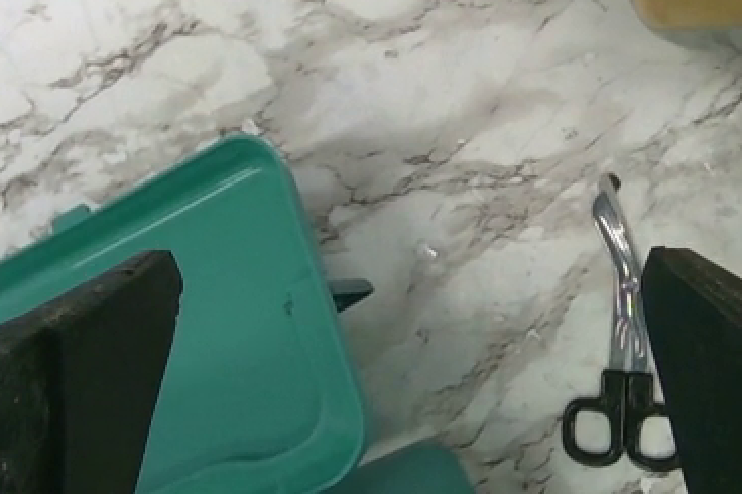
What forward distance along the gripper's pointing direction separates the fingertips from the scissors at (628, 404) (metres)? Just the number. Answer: 0.077
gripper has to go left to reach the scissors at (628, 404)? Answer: No.
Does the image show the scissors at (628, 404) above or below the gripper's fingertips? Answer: Below.
